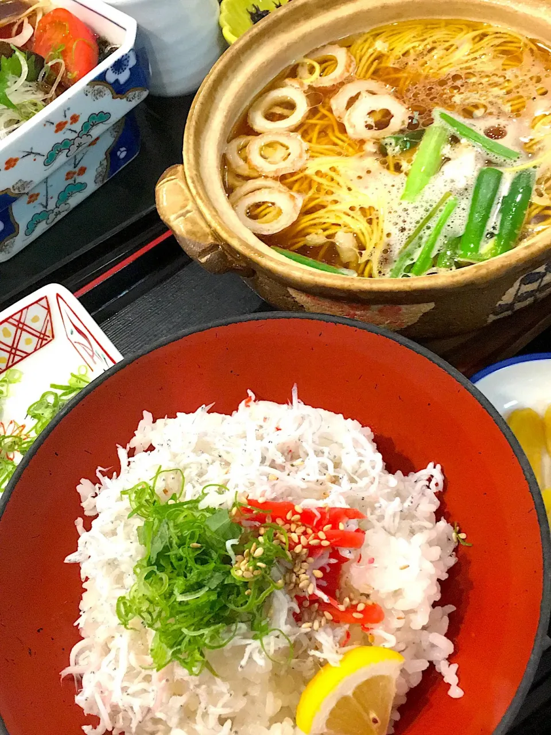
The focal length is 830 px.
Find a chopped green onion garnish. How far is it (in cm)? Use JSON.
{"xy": [196, 575], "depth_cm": 22.6}
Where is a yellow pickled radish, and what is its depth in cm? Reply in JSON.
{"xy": [530, 436], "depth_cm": 29.0}
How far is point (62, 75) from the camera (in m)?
0.367
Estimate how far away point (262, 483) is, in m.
0.244
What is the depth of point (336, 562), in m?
0.236
